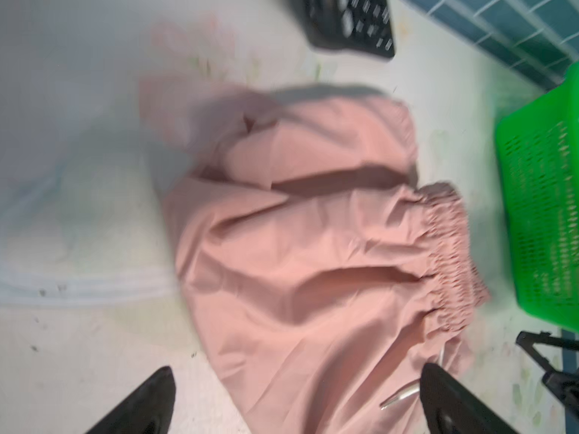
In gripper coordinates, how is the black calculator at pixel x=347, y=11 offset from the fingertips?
I'd say 2.0 in right, 6.0 in up and 9.0 in forward.
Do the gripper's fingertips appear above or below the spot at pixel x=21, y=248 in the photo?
The gripper's fingertips appear below the spot at pixel x=21, y=248 in the photo.
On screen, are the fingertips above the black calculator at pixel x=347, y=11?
No.
